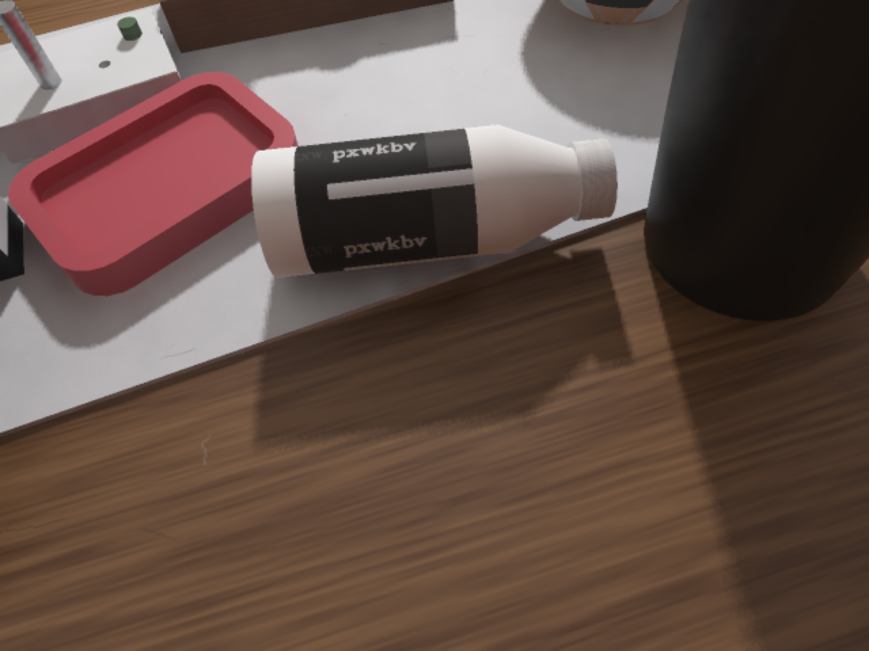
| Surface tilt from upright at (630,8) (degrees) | 31 |
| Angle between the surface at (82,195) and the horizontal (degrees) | 0 |
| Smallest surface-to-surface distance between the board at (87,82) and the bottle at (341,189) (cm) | 9.4 |
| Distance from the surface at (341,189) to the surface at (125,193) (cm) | 11.7 |
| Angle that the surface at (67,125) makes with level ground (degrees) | 90 |
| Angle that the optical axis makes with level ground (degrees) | 57 |
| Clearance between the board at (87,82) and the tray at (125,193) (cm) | 0.5 |
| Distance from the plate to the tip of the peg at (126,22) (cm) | 0.7 |
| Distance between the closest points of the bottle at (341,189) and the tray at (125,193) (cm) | 1.2 |
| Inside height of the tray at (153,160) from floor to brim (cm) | 0.8 |
